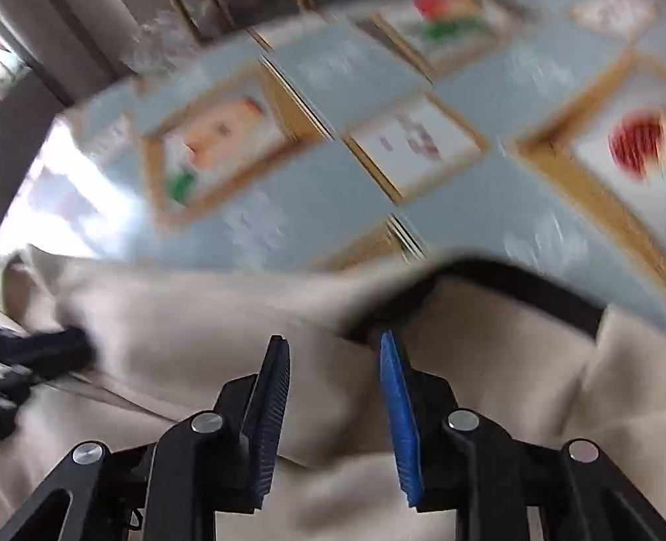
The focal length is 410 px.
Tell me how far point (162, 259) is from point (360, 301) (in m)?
0.148

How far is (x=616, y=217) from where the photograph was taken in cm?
16.0

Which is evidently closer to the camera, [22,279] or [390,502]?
[390,502]

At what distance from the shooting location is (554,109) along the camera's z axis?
205 millimetres

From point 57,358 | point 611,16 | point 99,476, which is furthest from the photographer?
point 611,16

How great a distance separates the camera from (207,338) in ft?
0.526

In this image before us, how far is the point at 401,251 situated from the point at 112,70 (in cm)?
178.5

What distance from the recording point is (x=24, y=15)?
0.889m

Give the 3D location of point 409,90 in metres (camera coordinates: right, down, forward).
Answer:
(0.051, -0.120, 0.248)

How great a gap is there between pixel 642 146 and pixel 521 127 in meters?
0.074

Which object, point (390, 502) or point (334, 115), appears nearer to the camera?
point (390, 502)

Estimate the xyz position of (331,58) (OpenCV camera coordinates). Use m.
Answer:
(-0.002, -0.167, 0.289)

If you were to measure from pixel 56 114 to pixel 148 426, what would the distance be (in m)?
1.432

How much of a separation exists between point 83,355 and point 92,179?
20.5cm

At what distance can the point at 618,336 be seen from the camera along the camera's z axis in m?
0.127

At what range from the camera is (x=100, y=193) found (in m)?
0.299

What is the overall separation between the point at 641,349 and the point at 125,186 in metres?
0.347

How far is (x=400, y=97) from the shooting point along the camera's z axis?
0.811ft

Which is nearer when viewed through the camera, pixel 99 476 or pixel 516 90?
pixel 99 476

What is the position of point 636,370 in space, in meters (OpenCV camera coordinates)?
(0.115, 0.040, 0.120)

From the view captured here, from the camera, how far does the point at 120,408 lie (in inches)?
6.87

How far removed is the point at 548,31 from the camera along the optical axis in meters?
0.237

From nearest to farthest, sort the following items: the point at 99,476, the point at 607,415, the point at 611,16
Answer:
the point at 99,476 → the point at 607,415 → the point at 611,16
